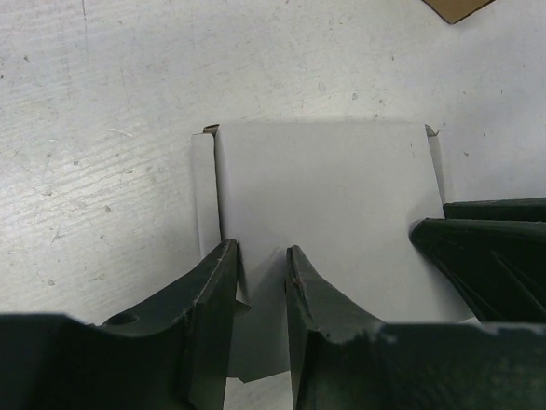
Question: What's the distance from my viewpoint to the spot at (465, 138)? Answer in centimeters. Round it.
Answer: 24 centimeters.

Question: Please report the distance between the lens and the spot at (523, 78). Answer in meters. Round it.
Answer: 0.26 meters.

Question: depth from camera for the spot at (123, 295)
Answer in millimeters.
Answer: 168 millimeters.

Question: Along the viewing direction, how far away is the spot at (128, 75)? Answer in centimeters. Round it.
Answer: 17 centimeters.

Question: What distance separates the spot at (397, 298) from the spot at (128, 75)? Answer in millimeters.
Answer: 165 millimeters.

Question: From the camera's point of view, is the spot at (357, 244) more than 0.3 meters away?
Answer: No.

